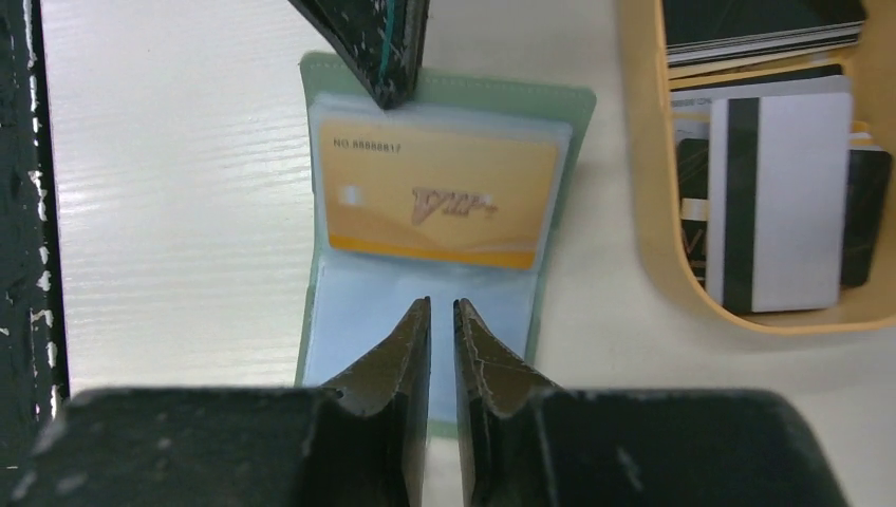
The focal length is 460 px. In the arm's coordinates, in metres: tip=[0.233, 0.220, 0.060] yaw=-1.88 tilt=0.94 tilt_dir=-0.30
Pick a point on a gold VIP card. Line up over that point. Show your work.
Gold VIP card: pixel (440, 192)
Spot straight below the gripper: (443, 299)
Offset right in the image ≈ -0.001 m
Offset up in the image ≈ 0.042 m
Image right, in the arm's axes = (cos(yaw), sin(yaw)) = (cos(-1.88), sin(-1.88)) = (-0.304, -0.953)
Image up, in the arm's axes = (-sin(yaw), cos(yaw)) = (0.953, -0.304)
Move = offset right × image right + offset up × image up = -0.001 × (-0.304, -0.953) + 0.042 × (0.953, -0.304) = (0.040, -0.012) m
Goal = tip + move = (0.233, 0.220) + (0.040, -0.012) = (0.273, 0.208) m
Length of the move = √(0.040² + (-0.012)²) = 0.042 m
Lined up before the move (within 0.02 m)? 0.042 ≥ 0.02, so no
